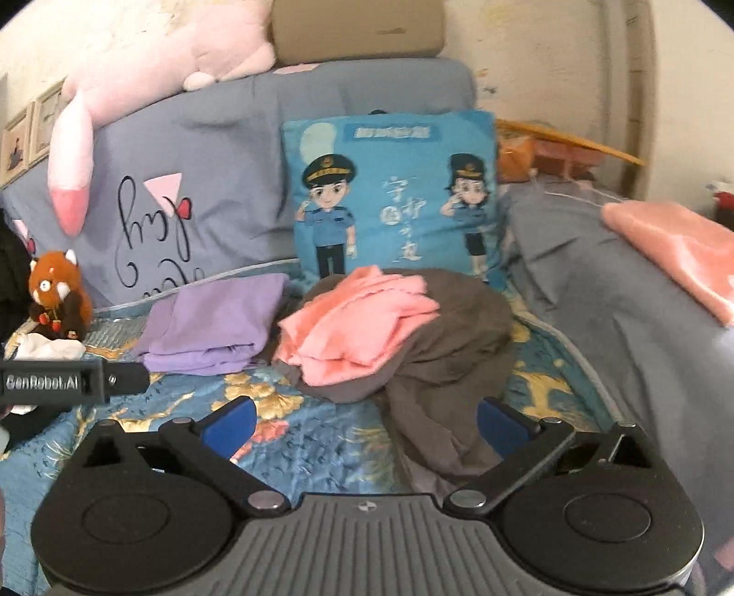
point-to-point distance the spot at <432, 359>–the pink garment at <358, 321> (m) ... 0.10
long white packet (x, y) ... not in the image
